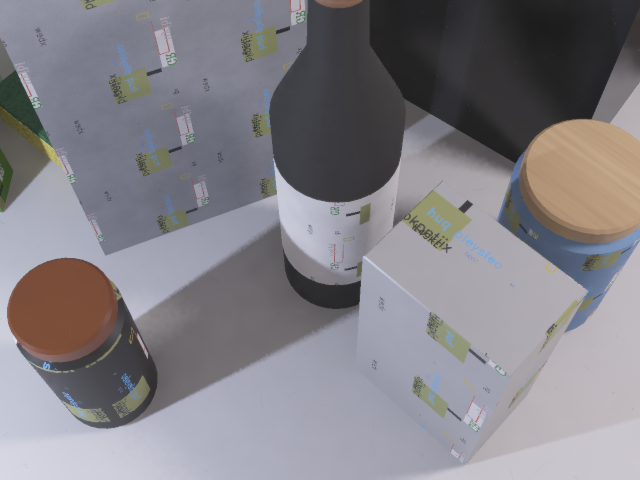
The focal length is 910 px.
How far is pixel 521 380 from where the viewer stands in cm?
50.5

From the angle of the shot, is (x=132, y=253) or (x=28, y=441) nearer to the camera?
(x=28, y=441)

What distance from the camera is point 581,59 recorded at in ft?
1.897

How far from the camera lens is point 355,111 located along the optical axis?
0.466m

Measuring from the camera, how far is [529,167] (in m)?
0.530

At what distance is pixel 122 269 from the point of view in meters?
0.667

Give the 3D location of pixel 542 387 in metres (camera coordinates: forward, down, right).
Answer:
(0.621, 0.101, 0.152)

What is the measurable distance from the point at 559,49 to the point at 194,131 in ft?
0.791

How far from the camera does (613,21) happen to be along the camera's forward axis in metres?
0.538

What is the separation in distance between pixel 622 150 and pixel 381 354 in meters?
0.190

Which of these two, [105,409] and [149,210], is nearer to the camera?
[105,409]

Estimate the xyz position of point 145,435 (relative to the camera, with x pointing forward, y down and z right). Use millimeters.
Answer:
(608, 131, -117)

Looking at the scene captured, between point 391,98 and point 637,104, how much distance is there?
1.091ft

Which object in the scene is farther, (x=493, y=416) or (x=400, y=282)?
(x=493, y=416)

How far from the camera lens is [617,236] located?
0.517 m

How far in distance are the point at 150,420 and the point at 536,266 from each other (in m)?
0.287

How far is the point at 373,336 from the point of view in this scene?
1.818 feet

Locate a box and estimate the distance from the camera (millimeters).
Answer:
(458, 319), 461 millimeters
